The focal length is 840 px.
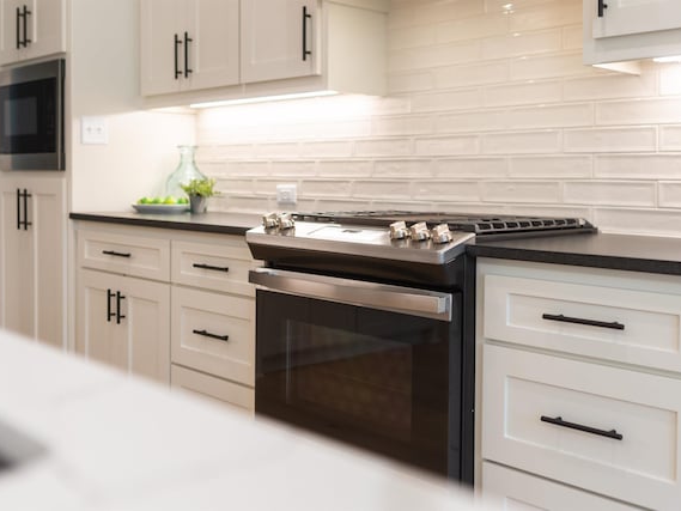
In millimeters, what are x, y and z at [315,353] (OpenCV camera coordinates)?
(-71, 275, 2363)

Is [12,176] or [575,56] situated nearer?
[575,56]

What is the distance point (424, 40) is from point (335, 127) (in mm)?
545

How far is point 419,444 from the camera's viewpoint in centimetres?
210

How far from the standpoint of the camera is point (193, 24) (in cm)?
346

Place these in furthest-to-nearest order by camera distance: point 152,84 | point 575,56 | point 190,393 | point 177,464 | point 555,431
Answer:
point 152,84 > point 190,393 > point 575,56 > point 555,431 > point 177,464

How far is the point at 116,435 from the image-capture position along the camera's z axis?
0.58m

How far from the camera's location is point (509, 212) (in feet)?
9.00

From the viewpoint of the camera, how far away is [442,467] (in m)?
2.05

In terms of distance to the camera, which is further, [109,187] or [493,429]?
[109,187]

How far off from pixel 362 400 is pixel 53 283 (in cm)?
205

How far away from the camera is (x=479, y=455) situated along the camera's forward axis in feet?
6.80

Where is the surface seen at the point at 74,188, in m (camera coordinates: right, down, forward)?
(-1.17, -0.29, 3.69)

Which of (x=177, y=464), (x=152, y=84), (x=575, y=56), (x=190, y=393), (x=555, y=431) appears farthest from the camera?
(x=152, y=84)

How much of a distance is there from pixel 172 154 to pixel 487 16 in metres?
1.83

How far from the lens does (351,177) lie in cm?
329

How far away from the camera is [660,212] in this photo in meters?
2.38

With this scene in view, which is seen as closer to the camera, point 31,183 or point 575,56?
point 575,56

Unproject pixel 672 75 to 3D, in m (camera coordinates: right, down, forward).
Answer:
(0.92, -0.50, 2.34)

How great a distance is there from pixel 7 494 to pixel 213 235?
2.40 m

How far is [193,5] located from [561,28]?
1586mm

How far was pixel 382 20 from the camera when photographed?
310cm

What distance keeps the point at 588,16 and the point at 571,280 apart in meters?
0.73
